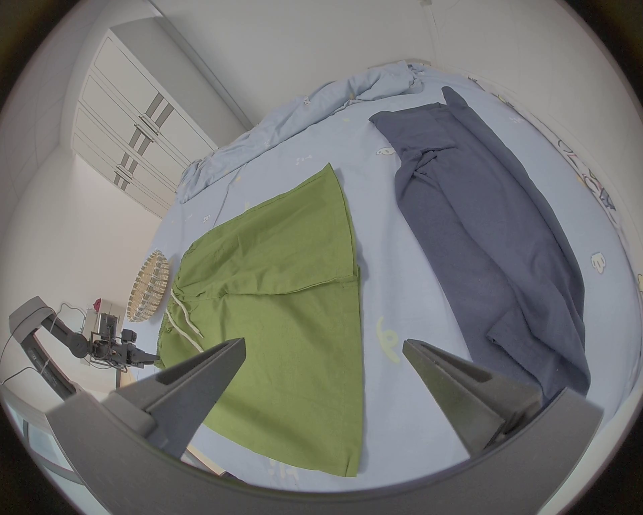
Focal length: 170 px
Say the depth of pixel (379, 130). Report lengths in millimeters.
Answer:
From the viewpoint of this photo, pixel (379, 130) is 359 mm away.
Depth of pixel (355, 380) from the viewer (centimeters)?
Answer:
Pixel (355, 380) sits 16.4 cm from the camera.
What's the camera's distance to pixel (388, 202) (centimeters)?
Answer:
Pixel (388, 202) is at a depth of 25.5 cm.
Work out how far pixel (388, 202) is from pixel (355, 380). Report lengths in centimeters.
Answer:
The estimated distance from pixel (355, 380) to pixel (388, 202) is 24.9 cm.
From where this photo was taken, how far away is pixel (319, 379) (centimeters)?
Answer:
The range from the camera to pixel (319, 379) is 17.9 cm.
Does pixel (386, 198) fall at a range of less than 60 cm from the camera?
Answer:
Yes
